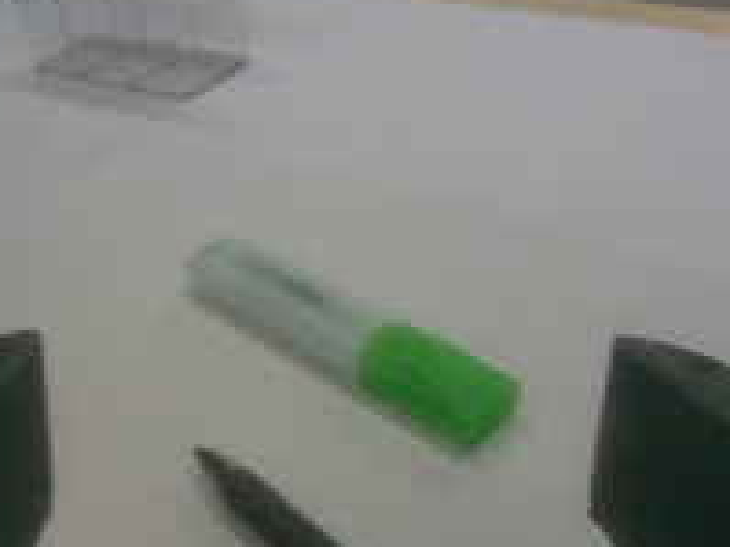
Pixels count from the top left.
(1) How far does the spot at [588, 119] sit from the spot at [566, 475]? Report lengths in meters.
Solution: approx 0.207 meters
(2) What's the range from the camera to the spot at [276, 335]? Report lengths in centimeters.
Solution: Approximately 25.9 centimeters.
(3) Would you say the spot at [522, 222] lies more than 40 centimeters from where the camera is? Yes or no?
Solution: no
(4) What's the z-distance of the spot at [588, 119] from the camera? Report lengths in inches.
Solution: The depth is 14.7 inches.
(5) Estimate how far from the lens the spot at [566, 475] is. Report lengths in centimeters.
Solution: It's roughly 21.2 centimeters from the lens.
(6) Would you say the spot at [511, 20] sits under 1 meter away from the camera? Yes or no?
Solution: yes
